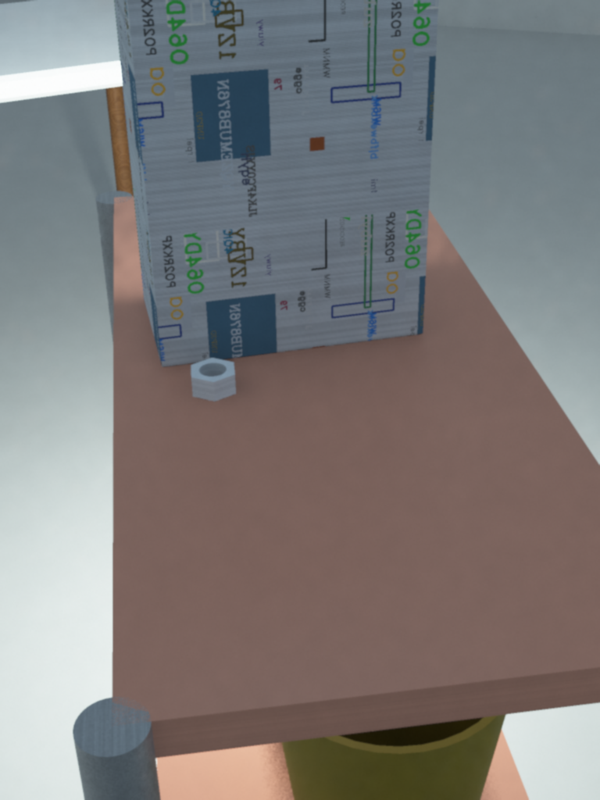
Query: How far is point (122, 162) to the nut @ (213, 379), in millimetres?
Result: 1457 mm
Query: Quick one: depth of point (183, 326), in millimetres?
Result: 417 mm
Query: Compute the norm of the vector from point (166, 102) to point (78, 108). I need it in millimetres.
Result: 2516 mm
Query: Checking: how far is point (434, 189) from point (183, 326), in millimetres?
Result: 1875 mm
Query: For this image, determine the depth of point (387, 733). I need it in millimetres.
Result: 468 mm
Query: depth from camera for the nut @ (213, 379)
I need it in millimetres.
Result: 399 mm
